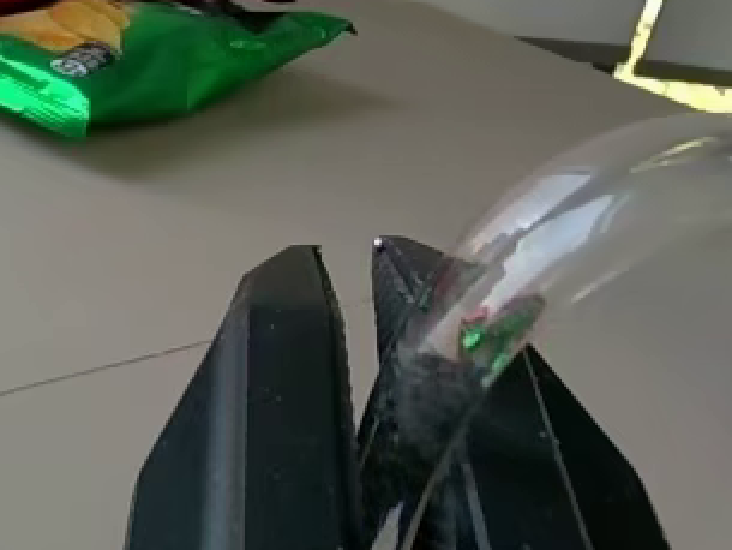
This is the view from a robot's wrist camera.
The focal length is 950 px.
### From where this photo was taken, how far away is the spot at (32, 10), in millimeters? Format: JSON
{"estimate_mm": 346}

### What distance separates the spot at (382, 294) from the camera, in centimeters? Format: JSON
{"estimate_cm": 8.4}

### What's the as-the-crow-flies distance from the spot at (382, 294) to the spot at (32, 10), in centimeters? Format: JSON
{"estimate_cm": 31.0}

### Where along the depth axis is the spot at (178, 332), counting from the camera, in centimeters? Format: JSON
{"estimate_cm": 22.2}

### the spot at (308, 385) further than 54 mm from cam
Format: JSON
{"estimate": true}

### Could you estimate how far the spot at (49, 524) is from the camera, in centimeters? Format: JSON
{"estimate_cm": 15.6}

